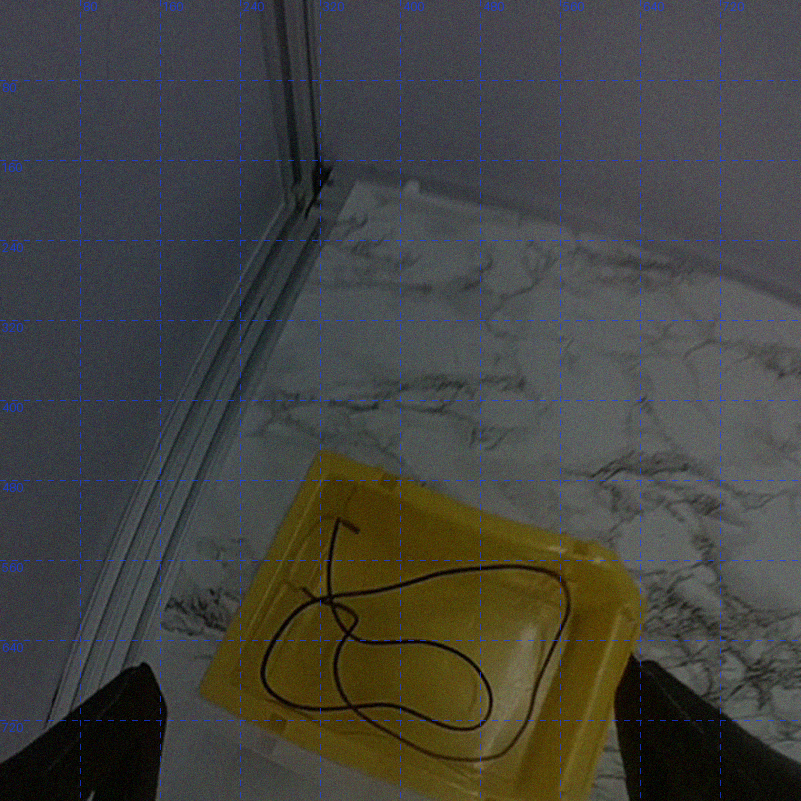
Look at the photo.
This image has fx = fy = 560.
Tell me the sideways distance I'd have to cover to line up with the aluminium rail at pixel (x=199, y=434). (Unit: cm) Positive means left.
12.5
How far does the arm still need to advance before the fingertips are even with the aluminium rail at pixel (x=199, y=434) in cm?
26.0
